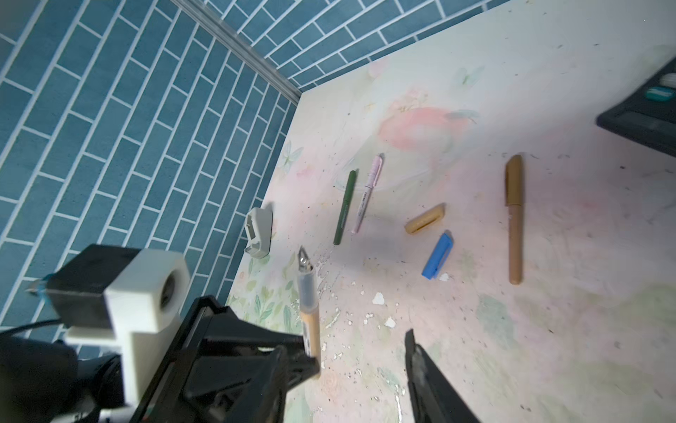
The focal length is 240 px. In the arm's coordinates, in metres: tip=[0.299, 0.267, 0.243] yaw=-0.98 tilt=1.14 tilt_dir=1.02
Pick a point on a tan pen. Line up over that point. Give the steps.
Tan pen: at (515, 165)
Where the gripper would land: (492, 358)
Gap right in the image ≈ 0.078 m
Gap up in the image ≈ 0.183 m
Image right, in the arm's axes = (cos(yaw), sin(yaw)) = (cos(-0.98), sin(-0.98)) = (0.557, -0.830)
Image up, in the arm's axes = (-sin(yaw), cos(yaw)) = (0.830, 0.557)
Move = gap right · image right + gap up · image up = 0.078 · (0.557, -0.830) + 0.183 · (0.830, 0.557) = (0.195, 0.037) m
New position = tip + move = (0.299, 0.267) + (0.195, 0.037) = (0.494, 0.304) m
Distance to move = √(0.195² + 0.037²) = 0.198 m
Lined up already (within 0.02 m)? 0.198 ≥ 0.02, so no
